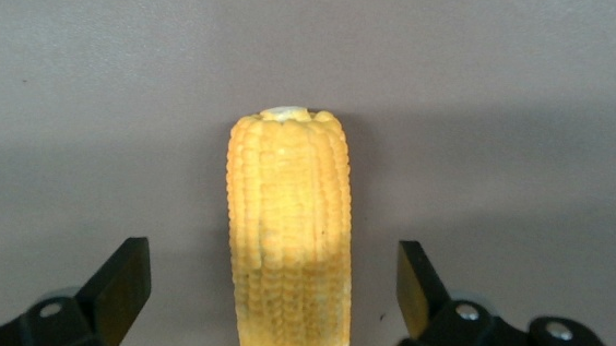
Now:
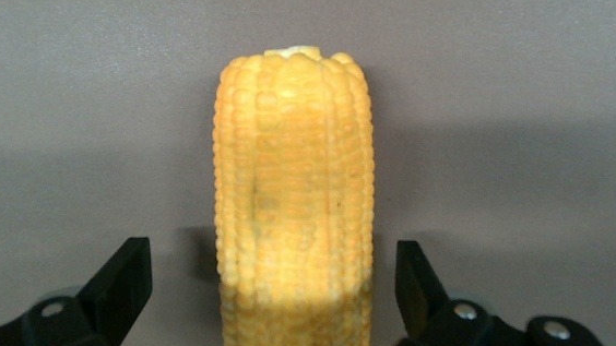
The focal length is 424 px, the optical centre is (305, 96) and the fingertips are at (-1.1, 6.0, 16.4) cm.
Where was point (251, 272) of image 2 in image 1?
[258, 283]
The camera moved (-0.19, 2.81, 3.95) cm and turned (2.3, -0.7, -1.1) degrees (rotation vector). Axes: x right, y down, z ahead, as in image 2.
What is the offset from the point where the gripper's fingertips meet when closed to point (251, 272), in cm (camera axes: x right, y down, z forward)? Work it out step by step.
In image 1: (258, 283)
Lens distortion: small
Corrected for the turn = (258, 283) rotated by (-2.3, 0.7, 1.1) degrees = (259, 303)
Disparity in y = 303 − 272 = 31 px
Pixels from centre = 303 − 96 = 207 px
Depth = (focal length × move down − pixels from centre × move ahead) ÷ disparity = (424 × 2.81 − 207 × 3.95) ÷ 31 = (1191.44 − 817.65) ÷ 31 = 373.79 ÷ 31 = 12.1 cm
Right of the camera = (x − centre x) × depth ÷ focal length = (251 − 305) × 12.1 ÷ 424 = -1.5 cm
Down from the camera = (y − centre y) × depth ÷ focal length = (272 − 96) × 12.1 ÷ 424 = 5.0 cm
From the fingertips = (right, down, depth) − fingertips = (-1.5, 5.0, 12.1) − (-1.1, 6.0, 16.4) = (-0.4, -1.0, -4.3) cm
Would the fingertips close on that exact spot? maybe
